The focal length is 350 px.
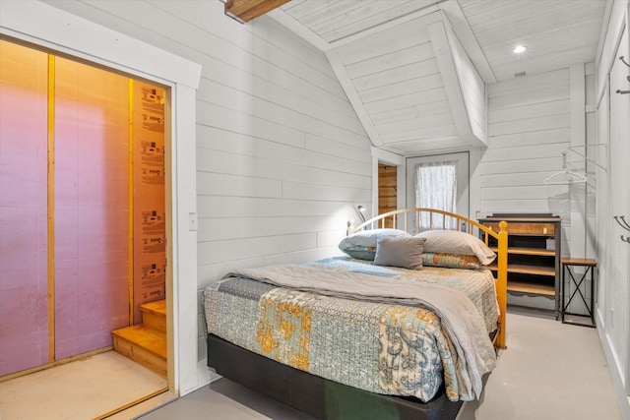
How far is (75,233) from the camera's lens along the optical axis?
8.85ft

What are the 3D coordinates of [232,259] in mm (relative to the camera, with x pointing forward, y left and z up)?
(2541, 598, -358)

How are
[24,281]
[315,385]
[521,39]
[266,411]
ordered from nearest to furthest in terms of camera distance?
[315,385]
[266,411]
[24,281]
[521,39]

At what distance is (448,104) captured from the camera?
346 centimetres

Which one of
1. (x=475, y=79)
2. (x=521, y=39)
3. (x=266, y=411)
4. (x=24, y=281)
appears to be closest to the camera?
(x=266, y=411)

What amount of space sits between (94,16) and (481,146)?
161 inches

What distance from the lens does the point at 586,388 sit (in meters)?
2.25

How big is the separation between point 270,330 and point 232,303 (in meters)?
0.34

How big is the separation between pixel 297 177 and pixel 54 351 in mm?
2271

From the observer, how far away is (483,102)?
4215mm

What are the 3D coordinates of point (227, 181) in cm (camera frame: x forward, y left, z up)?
(251, 63, 20)

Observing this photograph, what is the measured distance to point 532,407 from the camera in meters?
2.02

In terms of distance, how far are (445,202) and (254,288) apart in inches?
131

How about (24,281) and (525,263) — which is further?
(525,263)

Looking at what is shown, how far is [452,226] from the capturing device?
14.4 ft

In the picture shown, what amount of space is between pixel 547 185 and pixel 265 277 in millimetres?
3555

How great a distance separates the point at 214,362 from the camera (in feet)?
7.16

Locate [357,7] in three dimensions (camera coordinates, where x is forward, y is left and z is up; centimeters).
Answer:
(273, -33, 158)

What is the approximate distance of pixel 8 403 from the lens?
2.04 m

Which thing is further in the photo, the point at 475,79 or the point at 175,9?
the point at 475,79

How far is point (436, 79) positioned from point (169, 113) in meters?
2.40

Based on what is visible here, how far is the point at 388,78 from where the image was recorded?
135 inches

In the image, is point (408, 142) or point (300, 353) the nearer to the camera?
point (300, 353)
